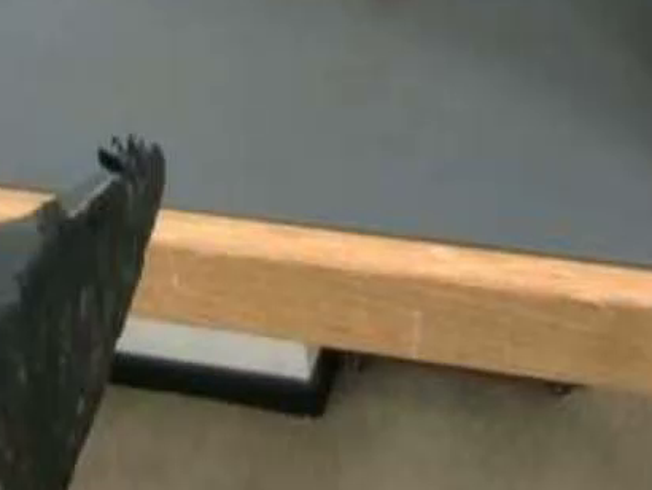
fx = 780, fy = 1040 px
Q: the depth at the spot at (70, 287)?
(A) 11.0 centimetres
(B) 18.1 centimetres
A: A
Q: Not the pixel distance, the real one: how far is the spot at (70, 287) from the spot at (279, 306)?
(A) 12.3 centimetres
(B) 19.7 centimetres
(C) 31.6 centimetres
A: A
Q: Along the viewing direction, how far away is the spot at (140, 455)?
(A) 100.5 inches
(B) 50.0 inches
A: B
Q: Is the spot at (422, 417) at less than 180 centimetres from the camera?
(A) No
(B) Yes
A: B
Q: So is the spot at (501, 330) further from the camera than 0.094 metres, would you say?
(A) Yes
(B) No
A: A
